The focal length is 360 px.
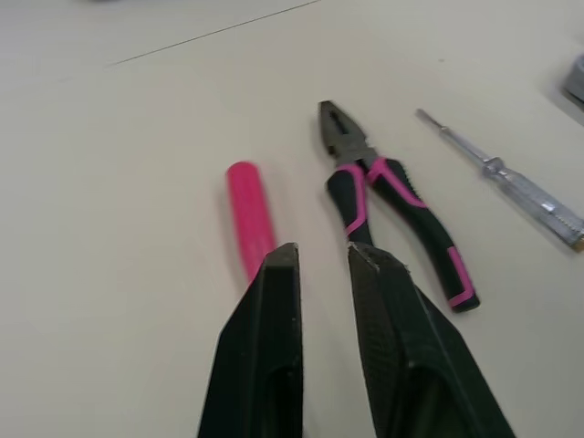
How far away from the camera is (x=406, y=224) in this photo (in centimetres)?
20.7

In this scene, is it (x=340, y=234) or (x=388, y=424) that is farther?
(x=340, y=234)

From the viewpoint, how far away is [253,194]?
7.90 inches

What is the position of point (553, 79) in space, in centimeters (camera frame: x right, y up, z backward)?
(19.6, 10.7, -27.0)

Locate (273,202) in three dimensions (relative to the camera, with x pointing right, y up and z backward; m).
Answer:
(-0.013, 0.011, -0.221)

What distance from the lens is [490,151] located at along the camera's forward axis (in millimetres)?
236

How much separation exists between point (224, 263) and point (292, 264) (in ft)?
0.429

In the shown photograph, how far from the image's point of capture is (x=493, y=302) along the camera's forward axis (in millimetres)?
184

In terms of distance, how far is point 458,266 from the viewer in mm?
180

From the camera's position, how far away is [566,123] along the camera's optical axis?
0.810ft

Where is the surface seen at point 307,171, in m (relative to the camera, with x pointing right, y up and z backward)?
(0.008, 0.032, -0.232)

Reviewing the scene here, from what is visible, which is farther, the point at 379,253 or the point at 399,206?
the point at 399,206

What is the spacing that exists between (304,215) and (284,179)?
30 millimetres

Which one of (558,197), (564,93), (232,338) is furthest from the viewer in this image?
(564,93)

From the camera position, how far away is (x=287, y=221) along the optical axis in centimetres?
21.4

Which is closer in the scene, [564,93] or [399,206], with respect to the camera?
[399,206]

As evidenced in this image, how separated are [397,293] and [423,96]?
0.778 ft

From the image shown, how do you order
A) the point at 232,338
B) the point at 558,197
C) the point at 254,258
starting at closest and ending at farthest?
1. the point at 232,338
2. the point at 254,258
3. the point at 558,197

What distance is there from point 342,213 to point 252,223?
0.170 feet

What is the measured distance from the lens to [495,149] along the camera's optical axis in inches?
9.32

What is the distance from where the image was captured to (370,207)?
0.705ft

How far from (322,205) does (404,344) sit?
16.0 centimetres

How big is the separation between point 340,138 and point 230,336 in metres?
0.184
